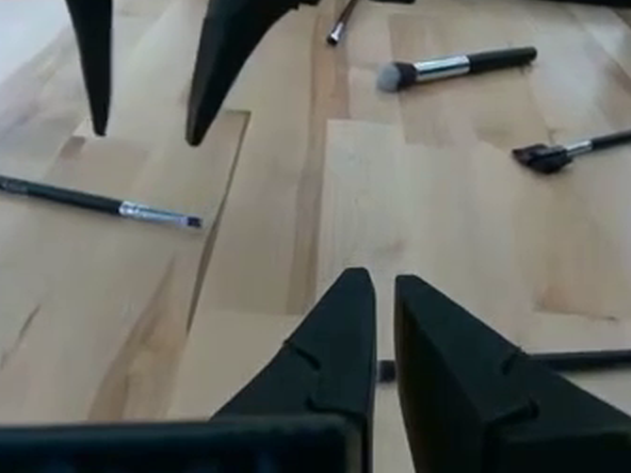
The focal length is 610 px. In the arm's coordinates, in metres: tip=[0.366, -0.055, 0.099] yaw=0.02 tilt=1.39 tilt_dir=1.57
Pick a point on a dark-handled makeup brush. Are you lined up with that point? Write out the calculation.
Dark-handled makeup brush: pixel (541, 157)
Going straight down, the gripper lands: below the picture
Error right in the picture ≈ 0.109 m
Error up in the picture ≈ 0.211 m
Picture right, in the arm's axes = (cos(yaw), sin(yaw)) = (cos(0.02), sin(0.02)) = (1.000, 0.020)
Picture up, in the arm's axes = (-sin(yaw), cos(yaw)) = (-0.020, 1.000)
Move = error right × picture right + error up × picture up = 0.109 × (1.000, 0.020) + 0.211 × (-0.020, 1.000) = (0.105, 0.213) m
Goal = tip + move = (0.366, -0.055) + (0.105, 0.213) = (0.471, 0.158) m
Distance to move = √(0.105² + 0.213²) = 0.237 m
Lined up (within 0.02 m)? 0.237 ≥ 0.02, so no
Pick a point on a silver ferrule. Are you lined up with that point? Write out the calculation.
Silver ferrule: pixel (445, 66)
Going straight down, the gripper lands: below the picture
Error right in the picture ≈ 0.068 m
Error up in the picture ≈ 0.312 m
Picture right, in the arm's axes = (cos(yaw), sin(yaw)) = (cos(0.02), sin(0.02)) = (1.000, 0.020)
Picture up, in the arm's axes = (-sin(yaw), cos(yaw)) = (-0.020, 1.000)
Move = error right × picture right + error up × picture up = 0.068 × (1.000, 0.020) + 0.312 × (-0.020, 1.000) = (0.062, 0.313) m
Goal = tip + move = (0.366, -0.055) + (0.062, 0.313) = (0.428, 0.258) m
Distance to move = √(0.062² + 0.313²) = 0.319 m
Lined up (within 0.02 m)? 0.319 ≥ 0.02, so no
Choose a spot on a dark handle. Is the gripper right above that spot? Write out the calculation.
Dark handle: pixel (490, 61)
Going straight down, the gripper lands: below the picture
Error right in the picture ≈ 0.105 m
Error up in the picture ≈ 0.333 m
Picture right, in the arm's axes = (cos(yaw), sin(yaw)) = (cos(0.02), sin(0.02)) = (1.000, 0.020)
Picture up, in the arm's axes = (-sin(yaw), cos(yaw)) = (-0.020, 1.000)
Move = error right × picture right + error up × picture up = 0.105 × (1.000, 0.020) + 0.333 × (-0.020, 1.000) = (0.098, 0.335) m
Goal = tip + move = (0.366, -0.055) + (0.098, 0.335) = (0.464, 0.280) m
Distance to move = √(0.098² + 0.335²) = 0.349 m
Lined up (within 0.02 m)? 0.349 ≥ 0.02, so no
